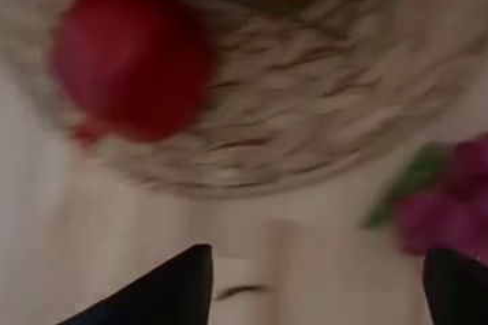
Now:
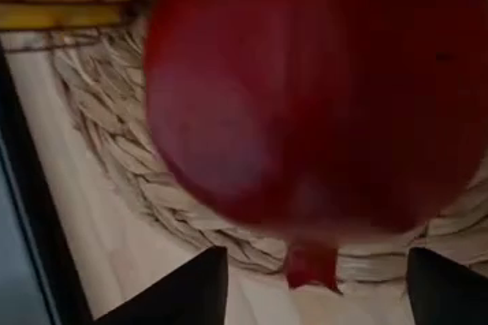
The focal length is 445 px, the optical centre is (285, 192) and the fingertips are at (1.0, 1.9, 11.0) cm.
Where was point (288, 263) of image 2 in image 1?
[81, 126]
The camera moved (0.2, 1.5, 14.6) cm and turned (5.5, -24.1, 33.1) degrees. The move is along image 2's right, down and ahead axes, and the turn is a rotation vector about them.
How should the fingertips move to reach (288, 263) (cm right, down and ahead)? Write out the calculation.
Same point in image 1: (81, 126)
Lens distortion: too large to triangulate
Estimated depth ≈ 10.3 cm
Right of the camera = (x − centre x) × depth / focal length = (288 − 285) × 10.3 / 445 = 0.1 cm
Down from the camera = (y − centre y) × depth / focal length = (263 − 192) × 10.3 / 445 = 1.6 cm
Offset = (right, down, depth) − fingertips = (0.1, 1.6, 10.3) − (1.0, 1.9, 11.0) = (-0.9, -0.3, -0.7) cm
Between the fingers? yes
